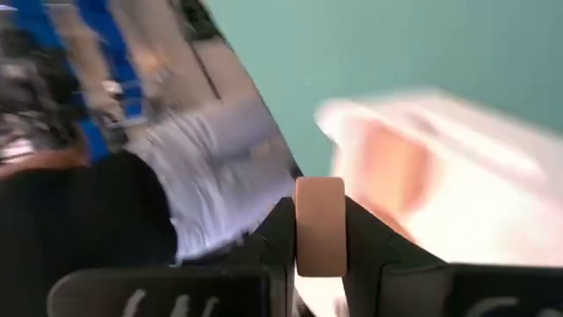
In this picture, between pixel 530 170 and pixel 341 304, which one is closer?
pixel 530 170

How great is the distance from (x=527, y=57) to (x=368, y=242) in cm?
15.7

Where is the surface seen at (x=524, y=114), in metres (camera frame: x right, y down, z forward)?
(0.137, -0.025, 0.159)

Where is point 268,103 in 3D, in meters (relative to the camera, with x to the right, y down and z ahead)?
(-0.018, -0.075, 0.376)

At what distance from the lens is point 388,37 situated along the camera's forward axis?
8.37 inches

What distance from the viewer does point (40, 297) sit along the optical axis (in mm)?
408

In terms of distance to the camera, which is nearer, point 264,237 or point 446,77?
point 264,237

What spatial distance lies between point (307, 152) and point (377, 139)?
14.7cm

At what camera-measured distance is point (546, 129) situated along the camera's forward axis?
15.3 centimetres

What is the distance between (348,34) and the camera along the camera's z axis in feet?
0.789

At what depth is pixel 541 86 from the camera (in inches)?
5.91

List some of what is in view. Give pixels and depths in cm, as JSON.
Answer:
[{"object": "salmon-pink block", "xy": [318, 225], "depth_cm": 8.2}]

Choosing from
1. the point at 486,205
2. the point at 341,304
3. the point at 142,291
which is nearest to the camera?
the point at 142,291

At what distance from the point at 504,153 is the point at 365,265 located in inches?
5.49

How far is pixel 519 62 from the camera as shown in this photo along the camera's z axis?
0.154 metres

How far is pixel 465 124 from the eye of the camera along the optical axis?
179 millimetres

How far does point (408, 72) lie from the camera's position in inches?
8.20

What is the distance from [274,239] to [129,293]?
0.039 metres
